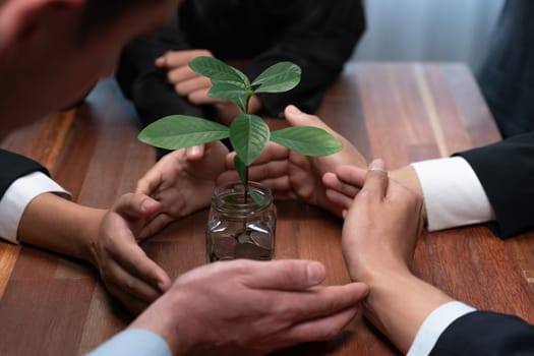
> Depth estimate for the clear glass jar seen at (241, 224), please. Give it in metres. Format: JSON
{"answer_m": 1.31}
> how far the white shirt cuff seen at (452, 193) from the green leaf seen at (182, 132)
Give it in metres. Format: JSON
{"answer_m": 0.36}
> Guess how far the young plant is from the lens. Give it in metres. Format: JSON
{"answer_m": 1.22}
